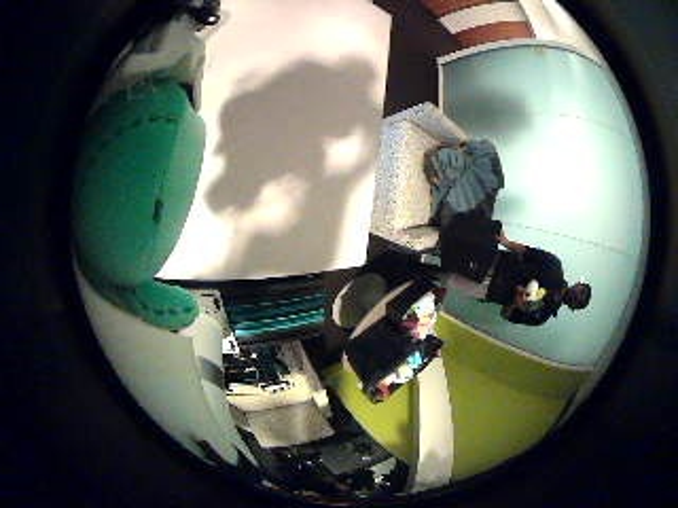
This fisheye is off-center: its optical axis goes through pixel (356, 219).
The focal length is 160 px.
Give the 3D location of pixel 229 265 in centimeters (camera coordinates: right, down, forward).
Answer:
(-21.2, 8.1, 20.6)

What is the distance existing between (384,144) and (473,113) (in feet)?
4.98

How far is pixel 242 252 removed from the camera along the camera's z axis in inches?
8.55

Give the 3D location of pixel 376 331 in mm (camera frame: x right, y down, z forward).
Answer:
(95, 670, 795)

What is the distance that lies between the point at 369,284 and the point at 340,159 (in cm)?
141.0

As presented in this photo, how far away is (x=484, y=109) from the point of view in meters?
1.30

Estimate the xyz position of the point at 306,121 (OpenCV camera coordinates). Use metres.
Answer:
(-0.092, -0.163, 0.241)

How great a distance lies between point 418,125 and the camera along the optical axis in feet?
2.84

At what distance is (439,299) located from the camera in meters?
0.91

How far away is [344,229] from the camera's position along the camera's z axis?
323mm

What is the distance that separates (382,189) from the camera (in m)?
0.97

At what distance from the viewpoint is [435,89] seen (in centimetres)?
170.2

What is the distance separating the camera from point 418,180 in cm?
93.0

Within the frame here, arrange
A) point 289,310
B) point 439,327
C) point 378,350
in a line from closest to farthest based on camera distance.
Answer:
point 289,310 → point 378,350 → point 439,327

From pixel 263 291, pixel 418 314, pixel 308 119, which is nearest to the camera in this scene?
pixel 308 119

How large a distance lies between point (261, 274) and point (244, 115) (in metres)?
0.26

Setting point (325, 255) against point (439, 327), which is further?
point (439, 327)

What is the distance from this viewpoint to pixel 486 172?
87.6cm

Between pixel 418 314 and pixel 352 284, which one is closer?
pixel 418 314

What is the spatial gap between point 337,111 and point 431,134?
92.4cm

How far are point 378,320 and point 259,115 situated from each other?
1102mm

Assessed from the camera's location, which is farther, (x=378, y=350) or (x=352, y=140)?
(x=378, y=350)

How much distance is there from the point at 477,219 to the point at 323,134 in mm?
1020
